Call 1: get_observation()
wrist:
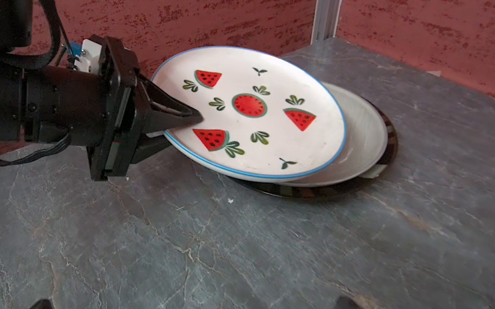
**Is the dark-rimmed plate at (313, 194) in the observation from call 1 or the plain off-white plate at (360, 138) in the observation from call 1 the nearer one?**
Should be the dark-rimmed plate.

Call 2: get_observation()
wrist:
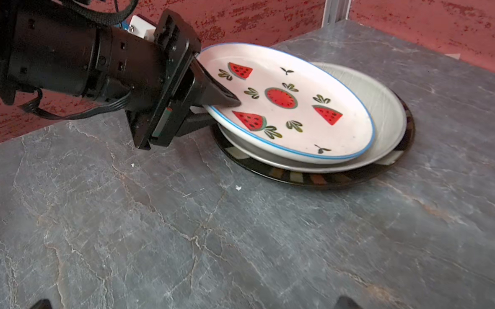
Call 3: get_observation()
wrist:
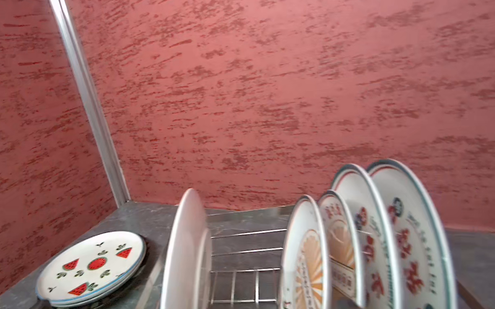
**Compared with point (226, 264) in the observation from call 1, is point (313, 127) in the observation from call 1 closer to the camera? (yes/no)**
No.

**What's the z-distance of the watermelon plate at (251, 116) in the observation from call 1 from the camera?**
0.309 m from the camera.

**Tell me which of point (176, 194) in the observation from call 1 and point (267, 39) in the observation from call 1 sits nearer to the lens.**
It's point (176, 194) in the observation from call 1.

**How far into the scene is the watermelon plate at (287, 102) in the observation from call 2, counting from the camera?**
It's about 0.337 m away.

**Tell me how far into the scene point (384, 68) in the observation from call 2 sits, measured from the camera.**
Roughly 0.480 m.

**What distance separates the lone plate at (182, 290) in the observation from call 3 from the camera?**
0.251 m.

